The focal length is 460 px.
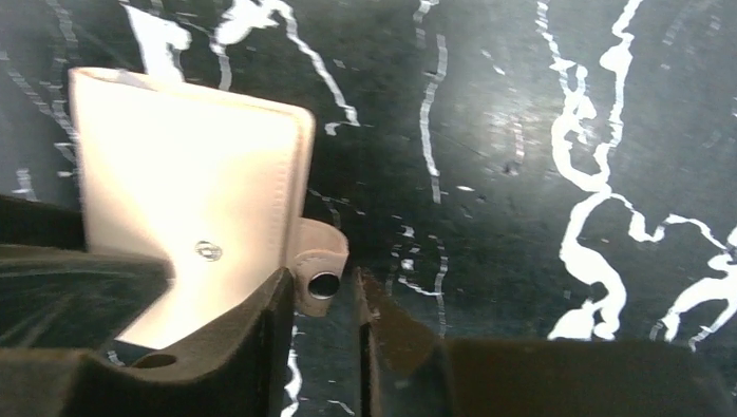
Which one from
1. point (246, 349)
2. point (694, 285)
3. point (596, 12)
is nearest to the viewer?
point (246, 349)

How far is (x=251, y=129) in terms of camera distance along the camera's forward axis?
140mm

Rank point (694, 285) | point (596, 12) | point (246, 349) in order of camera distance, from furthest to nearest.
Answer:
point (694, 285) > point (596, 12) > point (246, 349)

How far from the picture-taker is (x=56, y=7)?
14.5 cm

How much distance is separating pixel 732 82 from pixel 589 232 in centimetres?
5.8

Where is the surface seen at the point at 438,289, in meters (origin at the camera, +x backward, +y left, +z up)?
(-0.177, -0.027, -0.031)

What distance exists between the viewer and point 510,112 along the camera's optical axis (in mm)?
147

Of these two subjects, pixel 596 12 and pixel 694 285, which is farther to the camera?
pixel 694 285

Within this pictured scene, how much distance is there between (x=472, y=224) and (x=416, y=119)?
1.67 inches

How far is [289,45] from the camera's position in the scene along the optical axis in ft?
0.474

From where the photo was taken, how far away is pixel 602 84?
142 mm

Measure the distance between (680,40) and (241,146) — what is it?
0.432 ft

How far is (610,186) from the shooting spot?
154mm

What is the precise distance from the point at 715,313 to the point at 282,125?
0.168 meters

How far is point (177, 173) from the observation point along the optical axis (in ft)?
0.481

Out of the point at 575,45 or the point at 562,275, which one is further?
the point at 562,275

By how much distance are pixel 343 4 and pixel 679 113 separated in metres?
0.107

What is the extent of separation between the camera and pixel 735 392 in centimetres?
18.4

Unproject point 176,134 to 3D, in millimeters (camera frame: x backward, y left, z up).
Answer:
(-142, 61, 23)

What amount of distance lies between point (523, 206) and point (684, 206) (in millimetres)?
51

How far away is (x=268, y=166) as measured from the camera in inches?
5.71

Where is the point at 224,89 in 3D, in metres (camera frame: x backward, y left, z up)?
(-0.152, 0.048, 0.040)
